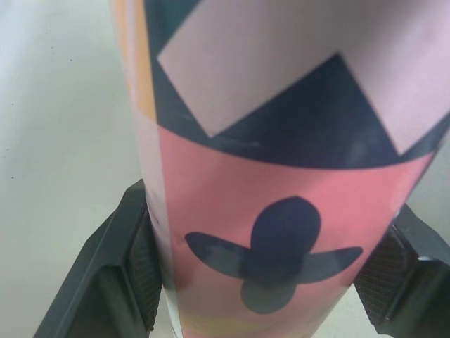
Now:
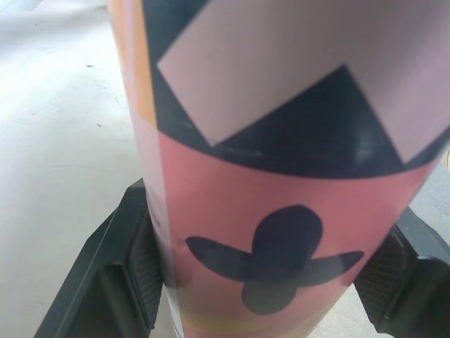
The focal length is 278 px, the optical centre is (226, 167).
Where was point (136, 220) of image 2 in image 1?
on the gripper
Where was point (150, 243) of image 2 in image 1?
on the gripper
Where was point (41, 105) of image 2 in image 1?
out of view
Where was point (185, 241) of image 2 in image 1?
on the gripper
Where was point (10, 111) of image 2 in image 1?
out of view
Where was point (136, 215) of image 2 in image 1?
on the gripper
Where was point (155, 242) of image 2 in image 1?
on the gripper
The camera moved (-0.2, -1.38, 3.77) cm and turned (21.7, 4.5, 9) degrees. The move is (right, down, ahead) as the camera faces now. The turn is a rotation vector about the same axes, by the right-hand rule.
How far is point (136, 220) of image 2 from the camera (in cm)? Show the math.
In image 1: it moves with the camera, so can't triangulate
Depth by eye: about 6.2 cm
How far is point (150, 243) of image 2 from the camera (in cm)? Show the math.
In image 1: it moves with the camera, so can't triangulate
Depth by eye: about 6.5 cm
